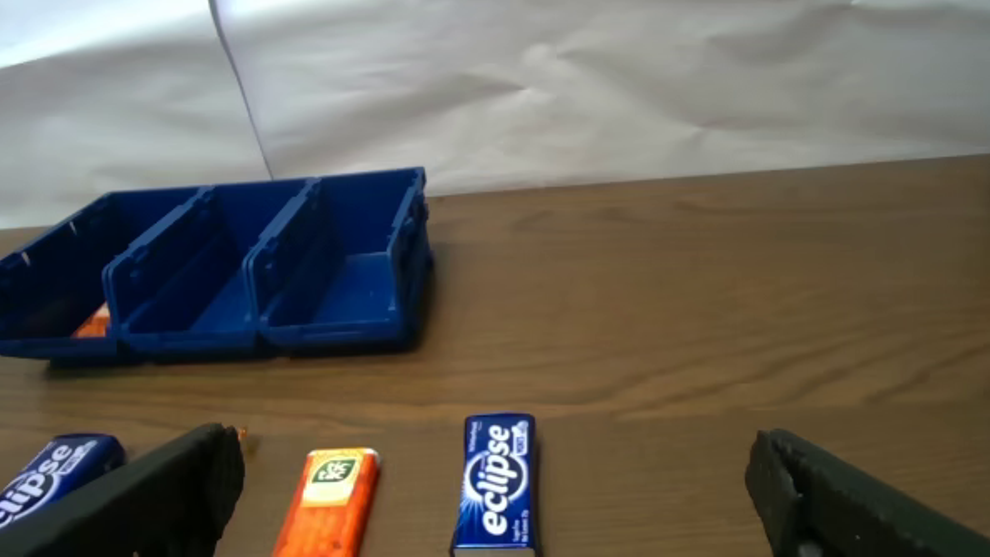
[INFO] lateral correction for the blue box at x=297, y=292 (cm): left 16.0
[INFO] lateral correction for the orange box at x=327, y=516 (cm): left 8.6
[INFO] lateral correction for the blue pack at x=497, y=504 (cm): left 0.3
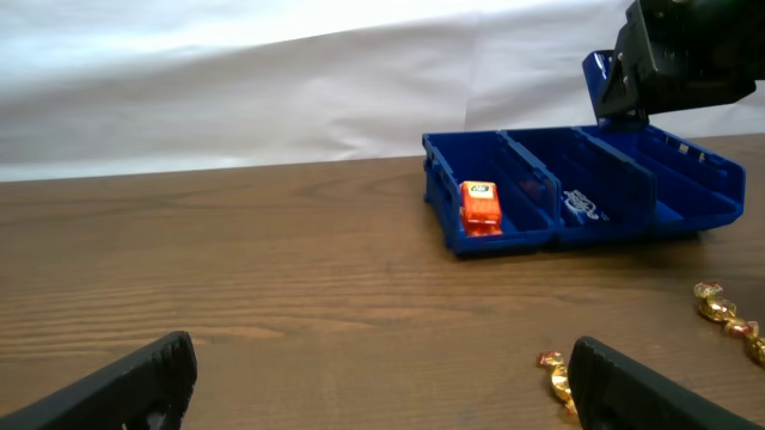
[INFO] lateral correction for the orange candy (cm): right 9.1
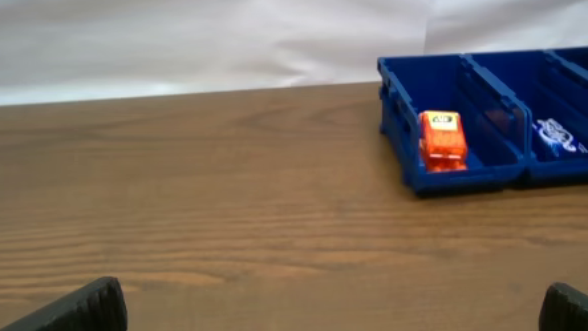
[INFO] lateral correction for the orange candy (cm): right 9.3
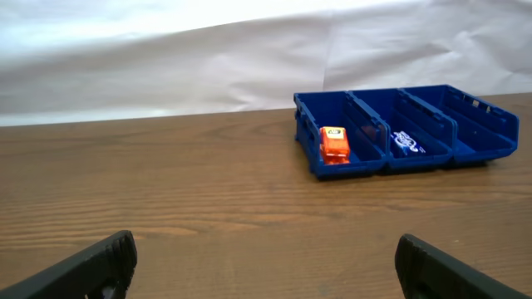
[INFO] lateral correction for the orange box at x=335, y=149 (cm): right 9.3
